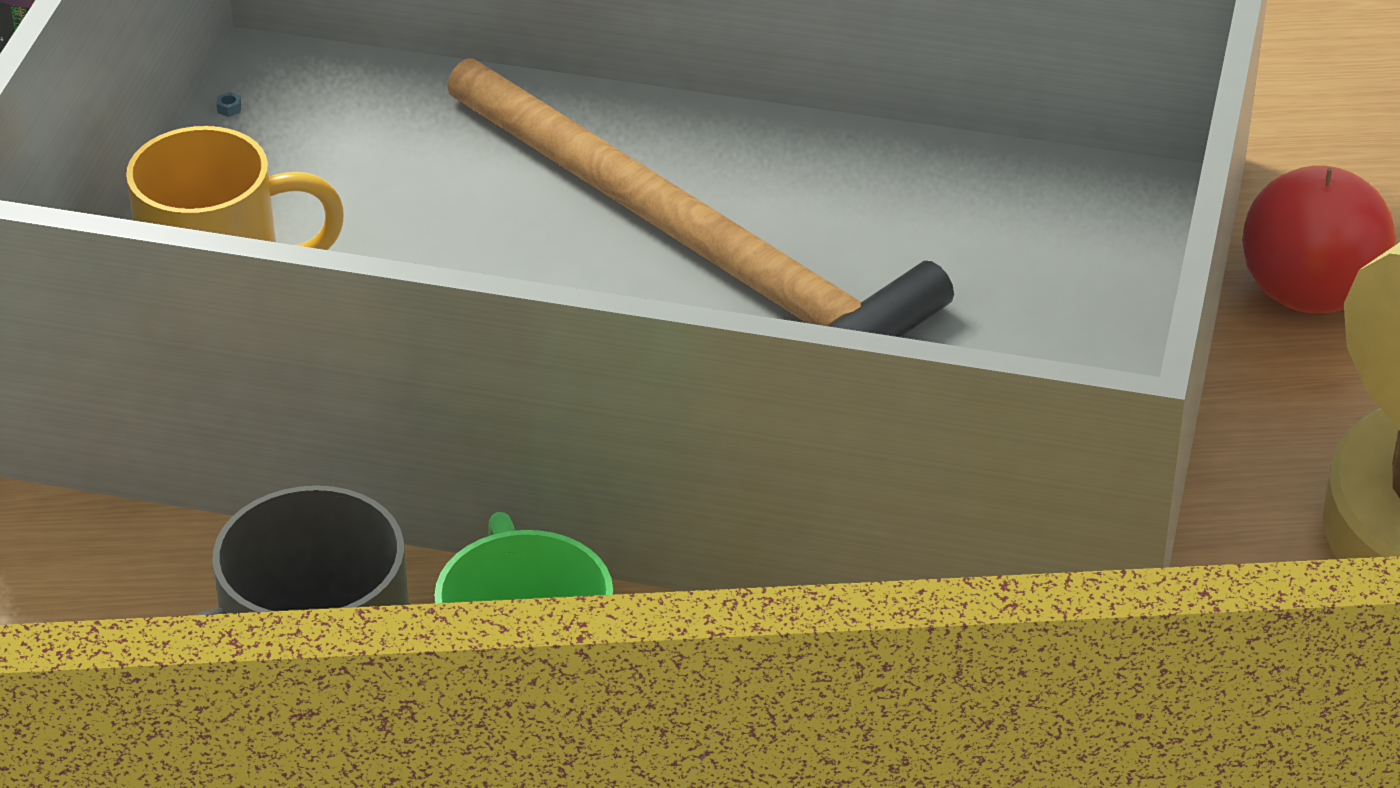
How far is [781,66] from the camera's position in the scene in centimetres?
190.1

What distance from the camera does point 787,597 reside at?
1020 millimetres

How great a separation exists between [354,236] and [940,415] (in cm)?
43.7

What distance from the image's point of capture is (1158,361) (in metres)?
1.753

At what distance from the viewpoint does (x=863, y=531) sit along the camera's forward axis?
1.578 meters

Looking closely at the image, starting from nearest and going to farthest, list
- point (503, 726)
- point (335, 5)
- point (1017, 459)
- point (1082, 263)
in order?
1. point (503, 726)
2. point (1017, 459)
3. point (1082, 263)
4. point (335, 5)

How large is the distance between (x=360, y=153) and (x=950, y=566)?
0.481m

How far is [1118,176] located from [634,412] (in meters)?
0.422

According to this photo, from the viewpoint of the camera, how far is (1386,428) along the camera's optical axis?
166.7 centimetres

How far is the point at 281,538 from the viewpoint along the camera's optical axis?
153.9cm

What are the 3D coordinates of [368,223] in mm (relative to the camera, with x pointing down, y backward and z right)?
(-92, -1837, -180)

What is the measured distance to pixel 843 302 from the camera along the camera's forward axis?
68.84 inches

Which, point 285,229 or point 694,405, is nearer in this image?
point 694,405

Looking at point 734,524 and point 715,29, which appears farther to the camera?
point 715,29

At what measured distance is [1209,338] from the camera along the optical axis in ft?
5.650

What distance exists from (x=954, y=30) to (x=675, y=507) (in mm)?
393

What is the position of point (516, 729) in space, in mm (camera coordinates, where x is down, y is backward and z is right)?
(102, -1028, -56)
